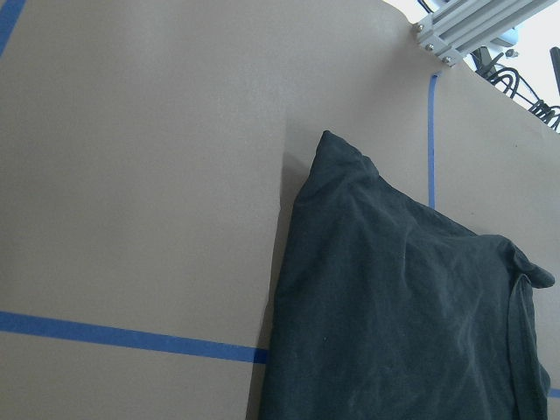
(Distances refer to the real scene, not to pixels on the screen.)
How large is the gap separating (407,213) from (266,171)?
0.506 ft

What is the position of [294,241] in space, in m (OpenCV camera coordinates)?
(0.011, 0.022, 0.314)

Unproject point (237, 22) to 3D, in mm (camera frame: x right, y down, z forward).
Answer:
(-37, -164, 351)

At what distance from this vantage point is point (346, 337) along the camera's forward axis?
318 mm

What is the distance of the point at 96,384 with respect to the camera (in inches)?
9.11

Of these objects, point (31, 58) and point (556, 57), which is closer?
point (31, 58)

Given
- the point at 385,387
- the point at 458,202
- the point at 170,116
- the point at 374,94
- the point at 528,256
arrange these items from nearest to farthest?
the point at 170,116 < the point at 385,387 < the point at 374,94 < the point at 458,202 < the point at 528,256

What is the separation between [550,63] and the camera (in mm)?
1003

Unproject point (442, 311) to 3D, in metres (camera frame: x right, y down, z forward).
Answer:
(0.149, 0.091, 0.375)

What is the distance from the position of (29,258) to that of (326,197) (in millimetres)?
207

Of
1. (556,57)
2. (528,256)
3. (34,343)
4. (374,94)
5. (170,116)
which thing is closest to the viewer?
(34,343)

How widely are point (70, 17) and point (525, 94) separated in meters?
0.902

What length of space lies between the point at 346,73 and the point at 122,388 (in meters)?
0.340

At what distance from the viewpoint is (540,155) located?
1.999 feet

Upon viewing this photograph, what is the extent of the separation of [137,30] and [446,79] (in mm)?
382

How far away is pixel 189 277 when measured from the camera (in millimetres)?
275

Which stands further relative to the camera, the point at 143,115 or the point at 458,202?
the point at 458,202

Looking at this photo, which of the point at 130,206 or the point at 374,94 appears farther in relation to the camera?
the point at 374,94

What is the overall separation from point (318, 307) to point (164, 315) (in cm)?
11.3

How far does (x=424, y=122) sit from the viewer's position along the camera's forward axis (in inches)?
18.34

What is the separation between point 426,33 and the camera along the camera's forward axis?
48.1 cm

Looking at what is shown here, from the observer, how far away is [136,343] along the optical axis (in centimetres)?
24.8

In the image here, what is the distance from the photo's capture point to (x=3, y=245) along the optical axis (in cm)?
22.4
